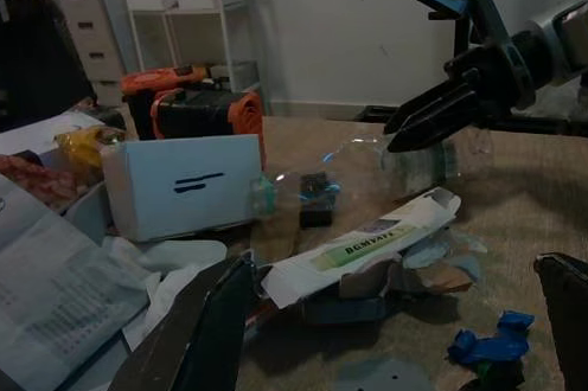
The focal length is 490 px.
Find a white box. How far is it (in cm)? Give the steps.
Pixel: (173, 186)
Edges: (109, 195), (259, 176)
Size in the image = sqrt((259 - 109)^2 + (195 - 176)^2) = 151 px
Real size: about 10.5 cm
Depth = focal length * real size / size in the image = 490 * 10.5 / 151 = 34.1 cm
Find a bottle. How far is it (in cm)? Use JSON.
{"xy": [360, 173], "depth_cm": 41.2}
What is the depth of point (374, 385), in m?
0.246
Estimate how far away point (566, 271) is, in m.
0.098
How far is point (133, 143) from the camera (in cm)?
32.4
